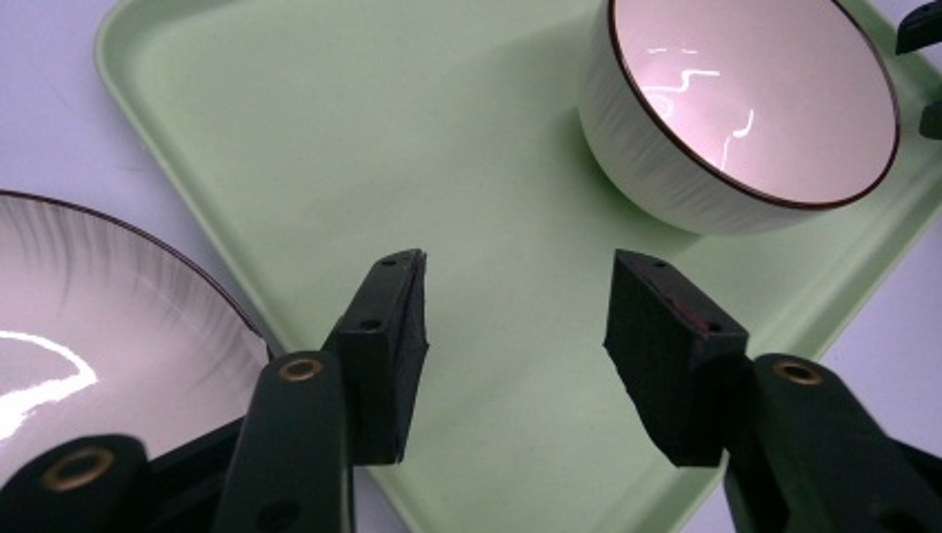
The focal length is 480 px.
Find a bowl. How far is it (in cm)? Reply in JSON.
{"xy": [740, 116], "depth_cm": 20.5}
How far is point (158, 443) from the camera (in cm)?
13.7
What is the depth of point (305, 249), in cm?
17.1
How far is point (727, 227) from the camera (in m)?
0.163
